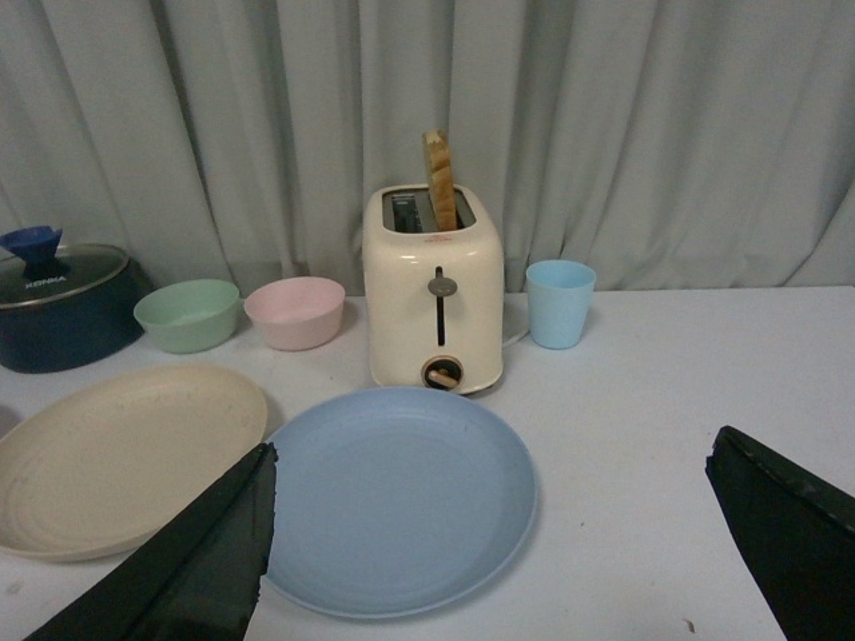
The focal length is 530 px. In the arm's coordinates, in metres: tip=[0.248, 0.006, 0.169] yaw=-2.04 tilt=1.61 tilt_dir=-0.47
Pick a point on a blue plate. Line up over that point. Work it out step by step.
Blue plate: at (402, 496)
Spot straight below the gripper: below the image
Offset right in the image ≈ -0.034 m
Offset up in the image ≈ 0.231 m
Image right, in the arm's axes = (cos(yaw), sin(yaw)) = (cos(-2.04), sin(-2.04)) = (-0.452, -0.892)
Image up, in the arm's axes = (-sin(yaw), cos(yaw)) = (0.892, -0.452)
Move = offset right * image right + offset up * image up = -0.034 * (-0.452, -0.892) + 0.231 * (0.892, -0.452) = (0.221, -0.074) m
New position = tip + move = (0.248, 0.006) + (0.221, -0.074) = (0.469, -0.068) m
Length of the move = sqrt(0.221^2 + (-0.074)^2) = 0.233 m
Already lined up (within 0.02 m)? 0.233 >= 0.02, so no
